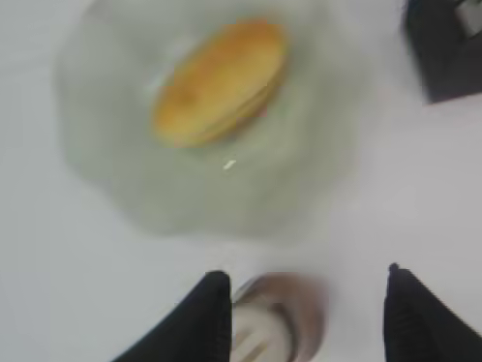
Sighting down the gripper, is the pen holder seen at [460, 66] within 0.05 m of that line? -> No
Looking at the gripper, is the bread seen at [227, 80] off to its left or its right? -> Left
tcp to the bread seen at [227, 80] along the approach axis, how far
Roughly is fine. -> ~20 cm
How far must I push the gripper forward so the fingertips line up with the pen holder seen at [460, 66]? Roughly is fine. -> ~21 cm
